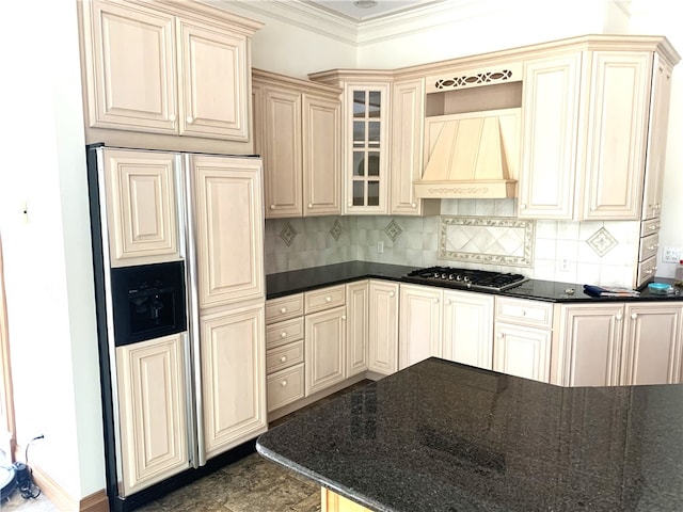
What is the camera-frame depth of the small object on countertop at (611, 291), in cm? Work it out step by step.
Edge pixels: (583, 289), (638, 295)
True span parallel to the image plane: about 35.8 cm
Apparent span = sqrt((638 - 583)^2 + (295 - 289)^2) = 55 px
Focal length: about 480 px
Depth = focal length * true span / apparent span = 480 * 35.8 / 55 = 312.4 cm
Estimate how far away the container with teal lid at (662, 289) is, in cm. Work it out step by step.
Edge pixels: (647, 287), (673, 289)
True span parallel to the image plane: about 16.8 cm
Apparent span = sqrt((673 - 647)^2 + (289 - 287)^2) = 26 px
Depth = focal length * true span / apparent span = 480 * 16.8 / 26 = 310.2 cm
